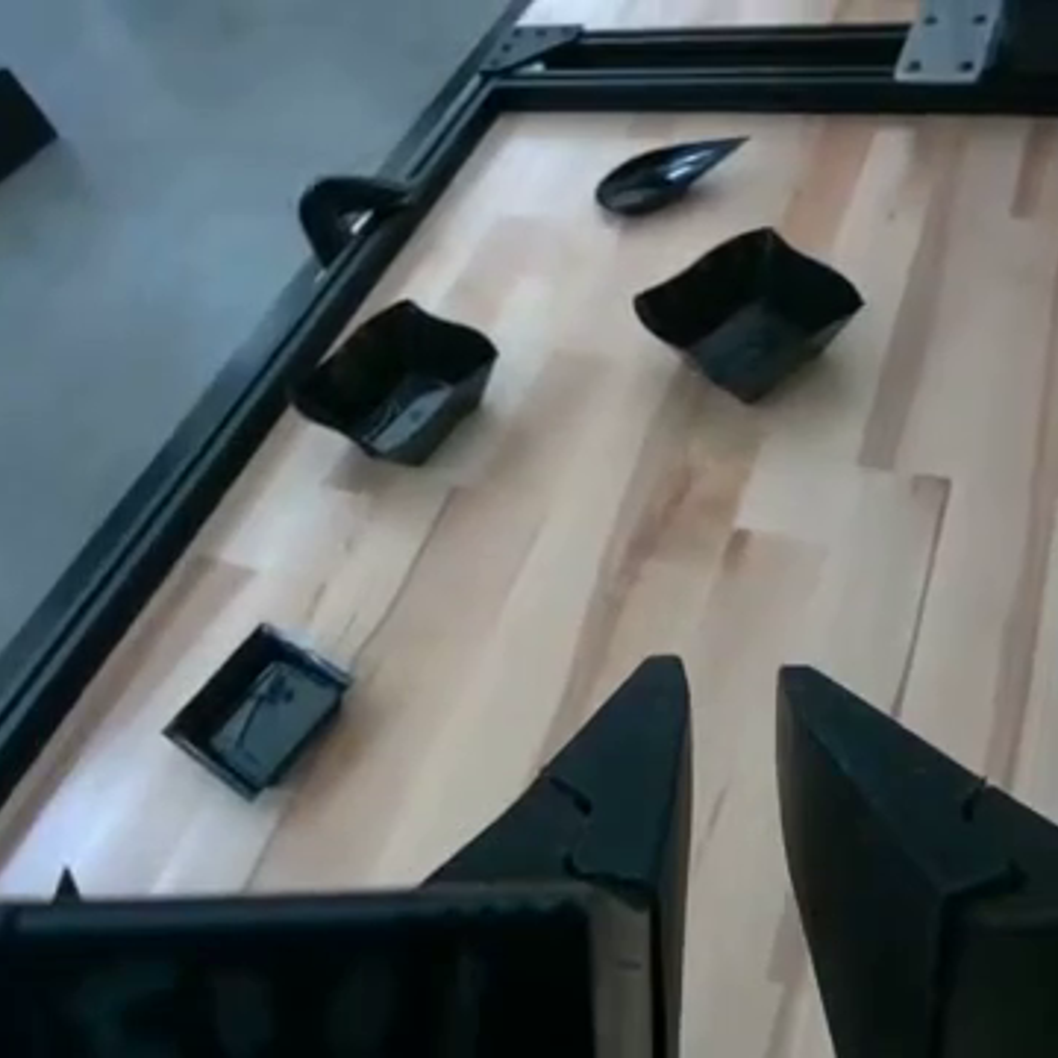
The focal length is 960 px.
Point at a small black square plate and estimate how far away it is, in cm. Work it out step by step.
Pixel: (268, 700)
Endpoints: (209, 768), (311, 650)
Size in pixels = √((311 - 209)² + (768 - 650)²) = 156 px
Actual size ≈ 6.3 cm
Depth = focal length · actual size / size in pixels = 960 · 6.3 / 156 = 38.8 cm
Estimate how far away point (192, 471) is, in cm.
49.8
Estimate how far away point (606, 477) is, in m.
0.458
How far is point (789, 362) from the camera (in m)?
0.459
